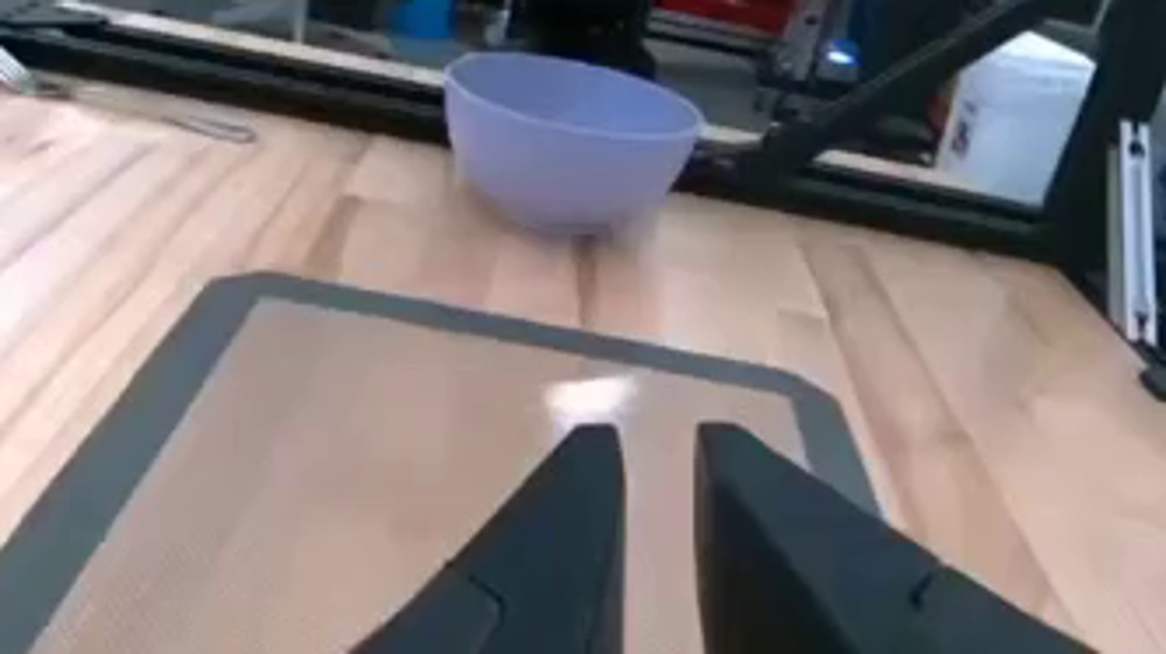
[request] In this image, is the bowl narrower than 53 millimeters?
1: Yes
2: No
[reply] 2
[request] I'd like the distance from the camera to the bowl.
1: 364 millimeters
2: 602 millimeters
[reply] 2
